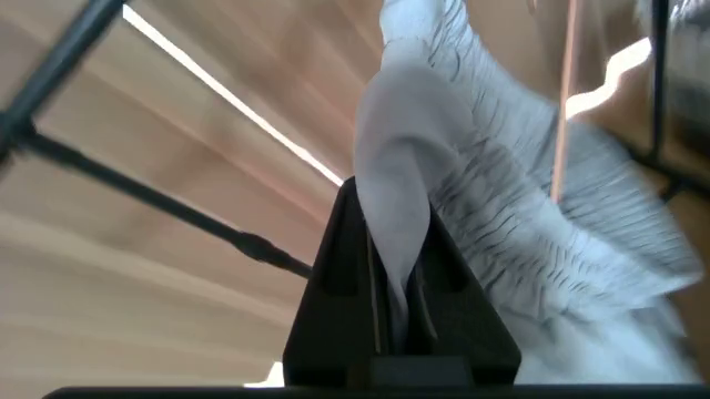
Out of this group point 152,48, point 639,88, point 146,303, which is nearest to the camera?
point 152,48

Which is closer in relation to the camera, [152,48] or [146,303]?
[152,48]

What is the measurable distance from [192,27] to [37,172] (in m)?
0.36

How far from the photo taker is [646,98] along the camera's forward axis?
1.07m

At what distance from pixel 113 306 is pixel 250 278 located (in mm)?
313

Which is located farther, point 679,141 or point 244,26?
point 679,141

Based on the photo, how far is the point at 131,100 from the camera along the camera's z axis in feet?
2.02

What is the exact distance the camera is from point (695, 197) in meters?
0.91

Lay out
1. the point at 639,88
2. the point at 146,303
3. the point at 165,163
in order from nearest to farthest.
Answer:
1. the point at 165,163
2. the point at 146,303
3. the point at 639,88

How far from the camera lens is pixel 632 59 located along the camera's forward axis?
111.3 cm

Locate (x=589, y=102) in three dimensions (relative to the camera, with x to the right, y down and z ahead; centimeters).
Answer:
(76.3, -30.1, 114.6)

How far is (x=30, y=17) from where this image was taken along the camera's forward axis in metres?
0.50

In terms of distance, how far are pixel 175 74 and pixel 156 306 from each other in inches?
23.49

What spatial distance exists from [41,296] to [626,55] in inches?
65.12

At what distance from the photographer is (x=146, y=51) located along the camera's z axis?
1.826 ft

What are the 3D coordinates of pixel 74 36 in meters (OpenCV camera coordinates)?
(-0.331, -0.193, 0.433)

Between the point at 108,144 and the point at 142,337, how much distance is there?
0.55 m

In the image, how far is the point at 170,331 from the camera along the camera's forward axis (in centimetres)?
95.2

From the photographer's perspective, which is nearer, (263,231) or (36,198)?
(36,198)

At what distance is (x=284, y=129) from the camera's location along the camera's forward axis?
738 mm

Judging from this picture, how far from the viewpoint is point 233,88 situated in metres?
0.65

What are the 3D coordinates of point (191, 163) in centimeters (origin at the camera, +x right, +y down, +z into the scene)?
(-31.5, -6.6, 71.4)

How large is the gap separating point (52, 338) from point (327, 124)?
79.8cm
